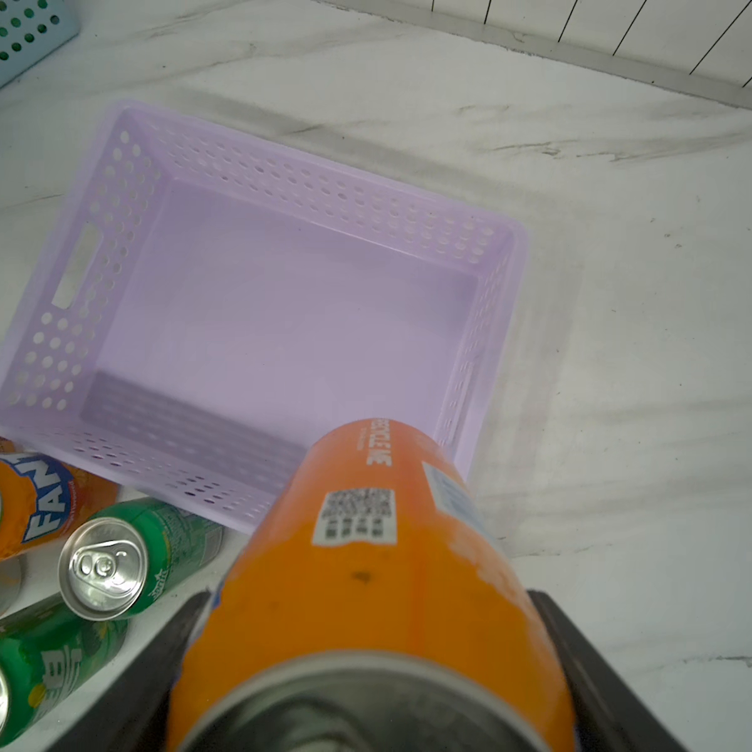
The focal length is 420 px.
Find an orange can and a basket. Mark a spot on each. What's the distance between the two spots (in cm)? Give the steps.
Orange can: pixel (387, 581), depth ≈ 6.0 cm
Basket: pixel (262, 296), depth ≈ 39.2 cm
Difference in the image plane ≈ 14.1 cm
Depth difference = 39.2 - 6.0 = 33.2 cm
Straight-line distance = √(difference in the image plane² + depth difference²) = √(14.1² + 33.2²) = 36.1 cm
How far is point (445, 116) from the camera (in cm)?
41.8
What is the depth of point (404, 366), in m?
0.378
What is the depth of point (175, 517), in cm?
28.9
